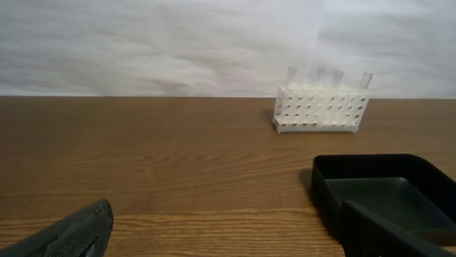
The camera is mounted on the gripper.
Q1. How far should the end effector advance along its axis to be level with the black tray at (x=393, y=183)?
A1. 0.238 m

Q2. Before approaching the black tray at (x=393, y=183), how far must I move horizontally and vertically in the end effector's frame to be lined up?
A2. 0.260 m to the right, 0.168 m down

